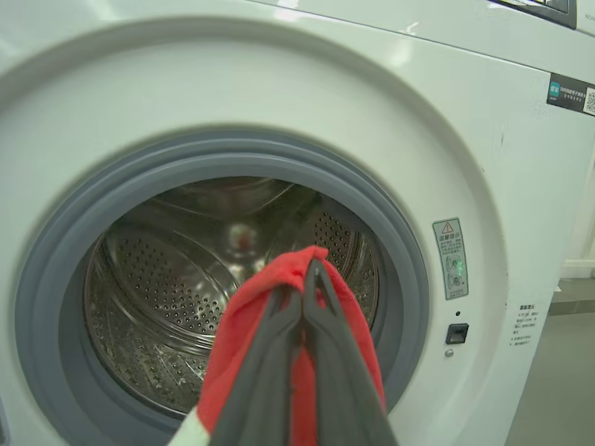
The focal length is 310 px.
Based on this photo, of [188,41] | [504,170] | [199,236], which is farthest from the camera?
[199,236]

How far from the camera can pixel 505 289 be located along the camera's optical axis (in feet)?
0.827

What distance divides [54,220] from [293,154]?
0.470 ft

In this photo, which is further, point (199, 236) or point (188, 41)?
point (199, 236)

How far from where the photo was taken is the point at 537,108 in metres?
0.215

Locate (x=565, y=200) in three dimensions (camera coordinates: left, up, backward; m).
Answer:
(-0.233, 0.019, -0.245)

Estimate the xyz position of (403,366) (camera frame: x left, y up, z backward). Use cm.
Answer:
(-9.5, -12.9, -26.8)

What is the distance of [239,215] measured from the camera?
19.77 inches

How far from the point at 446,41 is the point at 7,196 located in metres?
0.277

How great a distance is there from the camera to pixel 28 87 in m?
0.153

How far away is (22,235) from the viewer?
0.567ft

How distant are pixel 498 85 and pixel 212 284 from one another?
0.489 meters

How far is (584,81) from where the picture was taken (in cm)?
22.1

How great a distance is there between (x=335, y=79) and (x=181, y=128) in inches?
3.88

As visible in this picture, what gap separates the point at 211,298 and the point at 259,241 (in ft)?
0.446

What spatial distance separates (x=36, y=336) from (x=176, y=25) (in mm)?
203

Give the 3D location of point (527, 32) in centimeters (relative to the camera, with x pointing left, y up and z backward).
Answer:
(-16.6, 13.8, -20.0)

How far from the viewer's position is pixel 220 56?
17.0cm

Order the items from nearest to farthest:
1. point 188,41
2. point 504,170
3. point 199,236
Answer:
point 188,41, point 504,170, point 199,236

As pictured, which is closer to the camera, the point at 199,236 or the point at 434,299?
the point at 434,299

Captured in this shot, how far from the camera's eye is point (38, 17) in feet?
0.461

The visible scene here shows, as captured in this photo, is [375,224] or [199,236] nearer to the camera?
[375,224]

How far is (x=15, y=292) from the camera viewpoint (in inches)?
7.07
